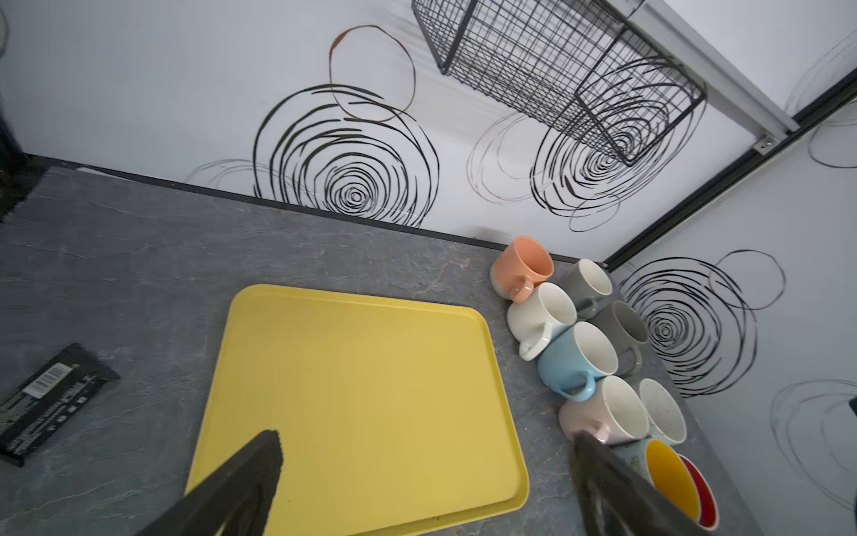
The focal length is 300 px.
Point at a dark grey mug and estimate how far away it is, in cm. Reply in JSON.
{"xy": [617, 320], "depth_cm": 51.4}
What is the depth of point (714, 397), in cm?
66.7
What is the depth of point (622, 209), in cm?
72.7
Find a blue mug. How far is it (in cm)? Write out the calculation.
Location: (578, 358)
Edge pixels: (551, 389), (605, 335)
Size in pixels = √((605 - 551)² + (389 - 335)²) = 76 px
Physical size ≈ 11.9 cm
Distance from the camera = focal length · physical size / size in pixels = 300 · 11.9 / 76 = 47.0 cm
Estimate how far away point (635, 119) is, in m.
0.536
